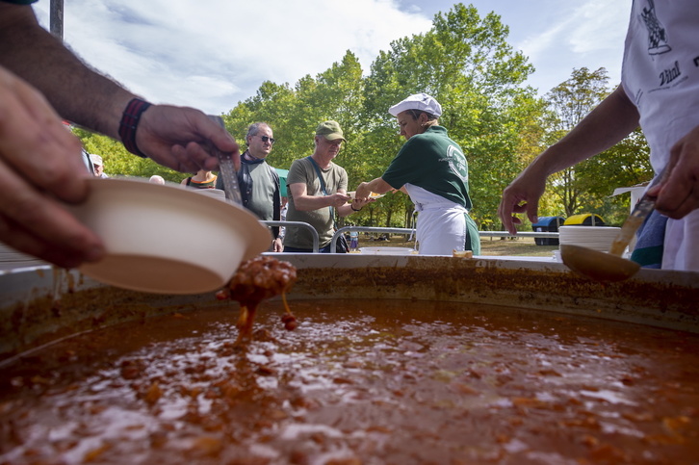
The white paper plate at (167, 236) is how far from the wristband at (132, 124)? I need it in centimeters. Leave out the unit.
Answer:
29.8
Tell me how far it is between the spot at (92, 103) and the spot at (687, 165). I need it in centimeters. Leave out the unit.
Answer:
75.2
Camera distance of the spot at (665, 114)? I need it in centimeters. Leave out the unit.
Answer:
76.6
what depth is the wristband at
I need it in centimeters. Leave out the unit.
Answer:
71.3
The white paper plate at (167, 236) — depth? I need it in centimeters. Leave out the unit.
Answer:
48.6
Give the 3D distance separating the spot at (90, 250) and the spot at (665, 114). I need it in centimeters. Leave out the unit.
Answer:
76.9
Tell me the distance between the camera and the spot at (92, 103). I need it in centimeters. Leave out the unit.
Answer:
71.5
